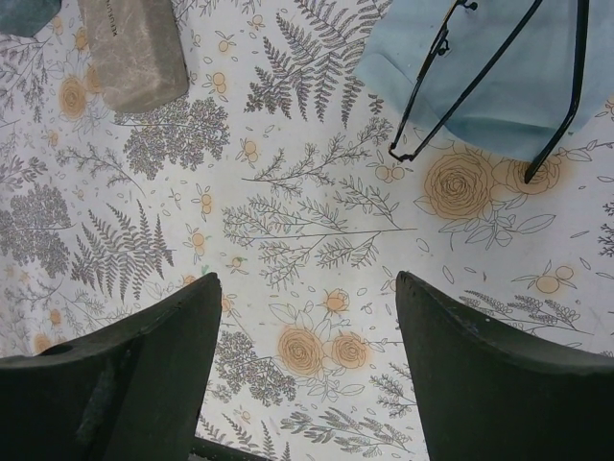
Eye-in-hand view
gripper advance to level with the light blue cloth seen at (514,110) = 10 cm
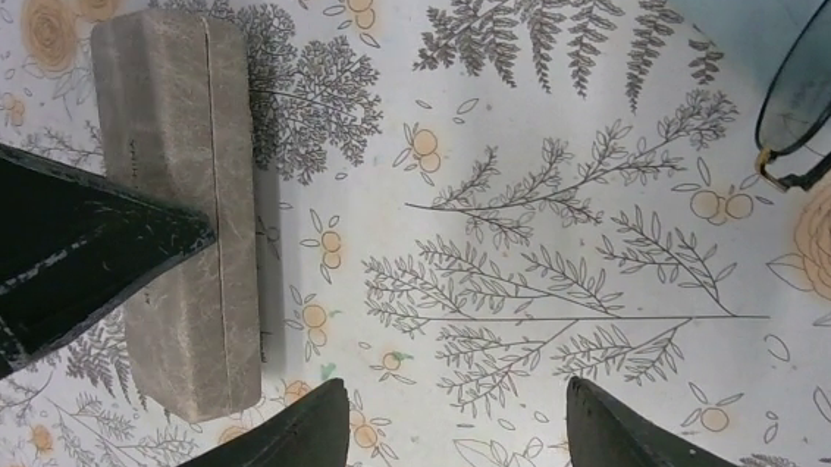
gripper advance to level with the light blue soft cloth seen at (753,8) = 10 cm
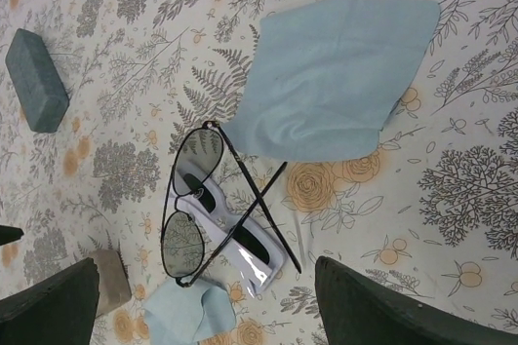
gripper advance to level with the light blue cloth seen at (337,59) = 18 cm
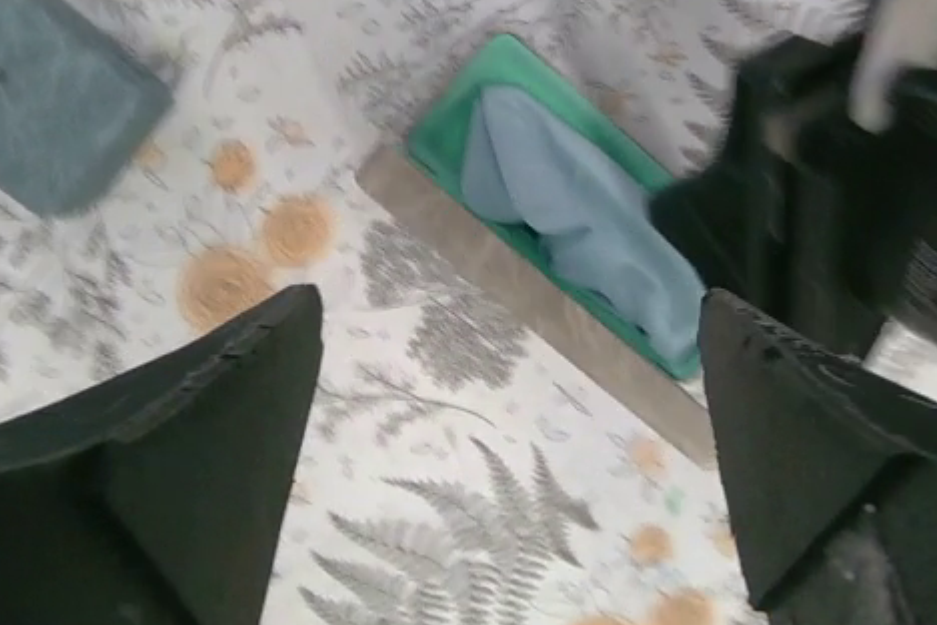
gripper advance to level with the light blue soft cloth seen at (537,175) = 13 cm
